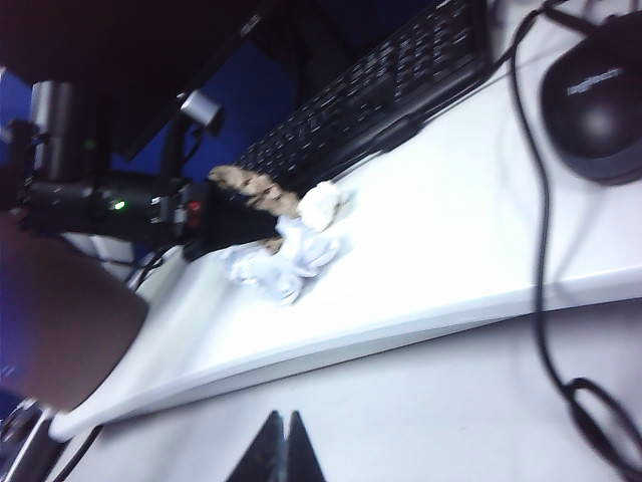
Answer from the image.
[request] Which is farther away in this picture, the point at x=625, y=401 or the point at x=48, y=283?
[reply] The point at x=48, y=283.
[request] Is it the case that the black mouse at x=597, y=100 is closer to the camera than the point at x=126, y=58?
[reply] Yes.
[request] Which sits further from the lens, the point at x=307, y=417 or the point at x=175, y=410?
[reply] The point at x=175, y=410.
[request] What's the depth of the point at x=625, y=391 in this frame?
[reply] 191 mm.
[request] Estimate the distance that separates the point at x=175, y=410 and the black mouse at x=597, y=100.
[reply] 447 mm.
